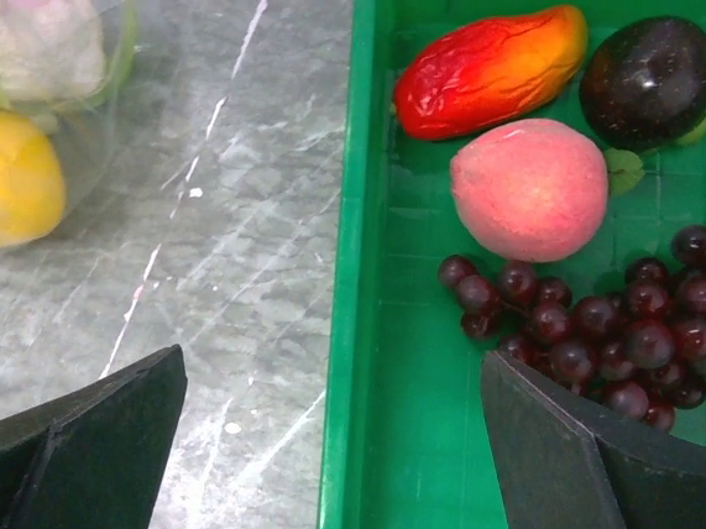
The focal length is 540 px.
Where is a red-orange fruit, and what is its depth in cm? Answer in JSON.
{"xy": [489, 69], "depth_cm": 27.0}
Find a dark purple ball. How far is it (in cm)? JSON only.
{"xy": [652, 82], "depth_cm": 25.3}
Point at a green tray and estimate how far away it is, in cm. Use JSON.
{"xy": [401, 495], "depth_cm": 29.1}
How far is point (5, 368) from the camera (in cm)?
32.1
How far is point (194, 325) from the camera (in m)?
0.315
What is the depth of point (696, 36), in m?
0.253
